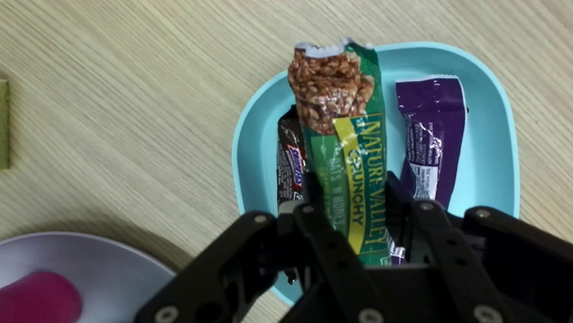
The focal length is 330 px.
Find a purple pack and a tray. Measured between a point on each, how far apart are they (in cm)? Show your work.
Purple pack: pixel (432, 110), depth ≈ 21.5 cm
Tray: pixel (410, 59), depth ≈ 22.0 cm
Gap across the image ≈ 3.7 cm
Depth gap = 22.0 − 21.5 = 0.5 cm
Straight-line distance = √(gap across the image² + depth gap²) = √(3.7² + 0.5²) = 3.7 cm
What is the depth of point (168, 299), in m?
0.085
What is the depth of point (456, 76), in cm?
21.7
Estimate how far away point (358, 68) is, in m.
0.140
